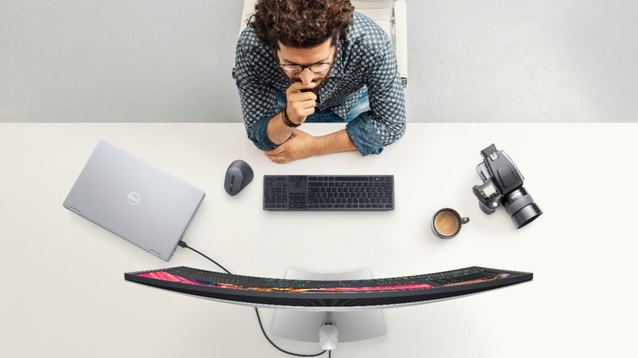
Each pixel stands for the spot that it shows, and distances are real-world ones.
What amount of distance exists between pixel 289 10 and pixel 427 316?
0.85 metres

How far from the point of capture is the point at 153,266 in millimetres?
1301

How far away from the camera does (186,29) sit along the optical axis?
2.22 m

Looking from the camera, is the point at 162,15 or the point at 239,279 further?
the point at 162,15

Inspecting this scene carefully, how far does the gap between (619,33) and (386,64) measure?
1560 mm

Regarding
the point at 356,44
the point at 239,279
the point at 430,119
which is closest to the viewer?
the point at 239,279

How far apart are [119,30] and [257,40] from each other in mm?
1354

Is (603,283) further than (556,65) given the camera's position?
No

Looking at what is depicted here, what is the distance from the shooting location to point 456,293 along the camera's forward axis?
0.85 m

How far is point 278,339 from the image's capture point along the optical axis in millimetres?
1245

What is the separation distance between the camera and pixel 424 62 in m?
2.17

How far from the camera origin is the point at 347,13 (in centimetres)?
105

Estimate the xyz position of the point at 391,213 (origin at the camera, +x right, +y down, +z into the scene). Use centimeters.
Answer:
(21, 10, 131)

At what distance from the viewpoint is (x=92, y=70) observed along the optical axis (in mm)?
2201

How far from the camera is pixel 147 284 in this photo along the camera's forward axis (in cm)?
87

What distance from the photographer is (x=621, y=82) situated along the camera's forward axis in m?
2.12

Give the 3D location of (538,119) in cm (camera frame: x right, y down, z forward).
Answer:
(100, -27, 211)

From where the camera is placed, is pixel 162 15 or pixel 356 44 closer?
pixel 356 44

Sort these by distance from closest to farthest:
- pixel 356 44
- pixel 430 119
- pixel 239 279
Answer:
pixel 239 279 → pixel 356 44 → pixel 430 119

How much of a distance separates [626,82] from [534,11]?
529 mm

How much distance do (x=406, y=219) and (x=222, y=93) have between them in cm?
122

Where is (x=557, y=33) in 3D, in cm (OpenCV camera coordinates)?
(112, -68, 216)

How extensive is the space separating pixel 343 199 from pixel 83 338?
813mm
